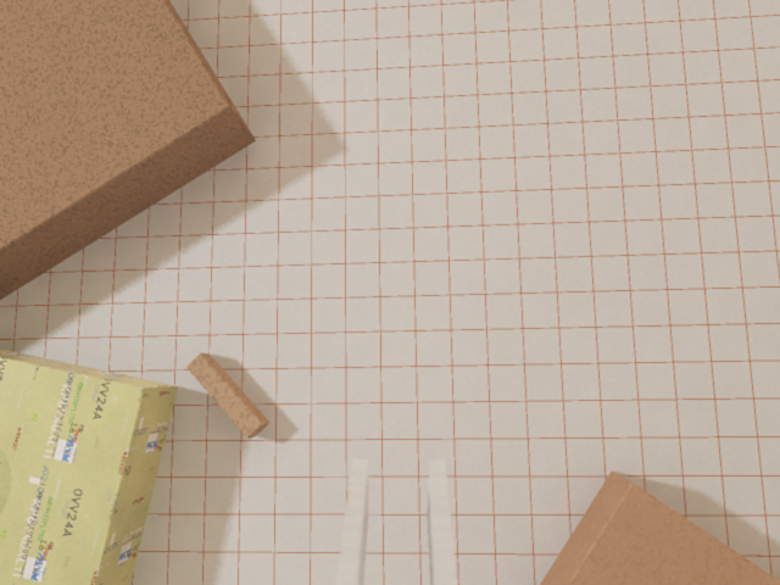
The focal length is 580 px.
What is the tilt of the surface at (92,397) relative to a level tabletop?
0 degrees.

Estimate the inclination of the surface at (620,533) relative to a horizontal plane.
0 degrees.

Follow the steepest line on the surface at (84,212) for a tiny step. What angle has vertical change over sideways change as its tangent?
90 degrees.

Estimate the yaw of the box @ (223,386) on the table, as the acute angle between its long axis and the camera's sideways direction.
46 degrees.

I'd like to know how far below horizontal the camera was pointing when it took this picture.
81 degrees.

